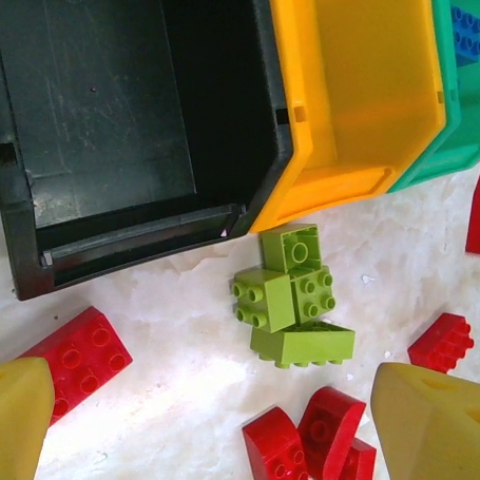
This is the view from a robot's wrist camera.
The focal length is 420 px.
Suppose the orange bin located at (x=356, y=37) moved straight down the image without any sideways drift. Would it end up in the right half of the frame?
yes

Does the left side of the frame lie nearer to the orange bin located at (x=356, y=37) than the right side does?
no

